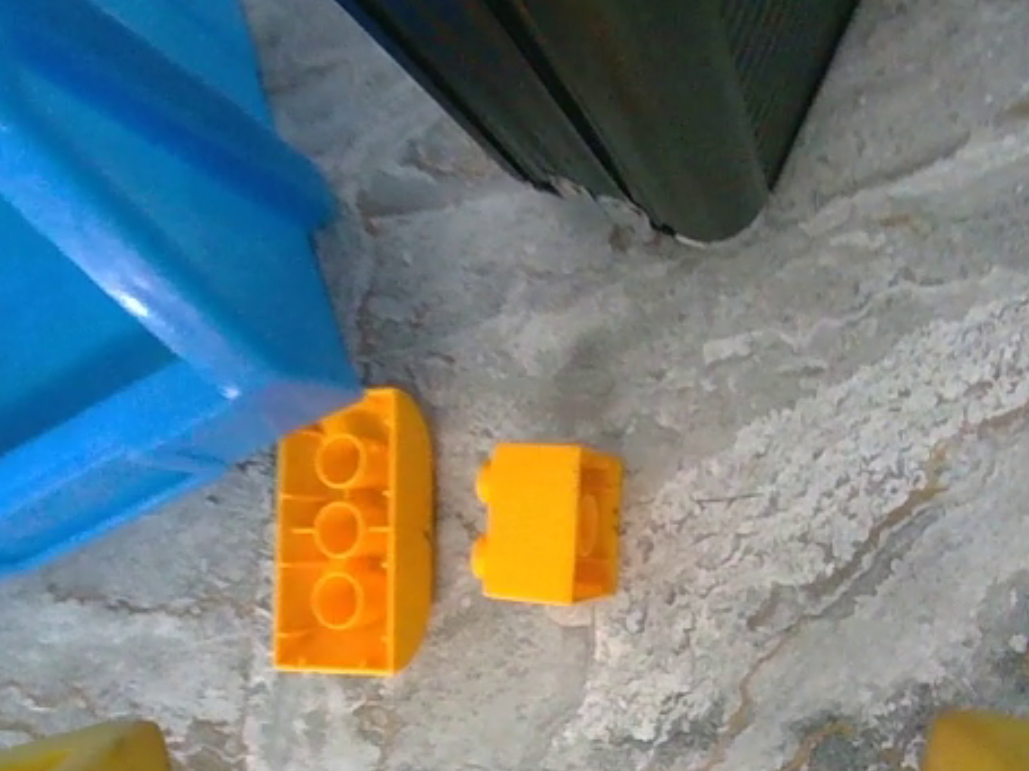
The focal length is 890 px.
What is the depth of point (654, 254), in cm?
20.7
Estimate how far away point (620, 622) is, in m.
0.200
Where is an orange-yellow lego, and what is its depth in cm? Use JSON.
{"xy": [548, 494], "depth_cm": 17.8}
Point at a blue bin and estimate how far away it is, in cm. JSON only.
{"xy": [71, 306], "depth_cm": 26.4}
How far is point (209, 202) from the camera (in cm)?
19.0
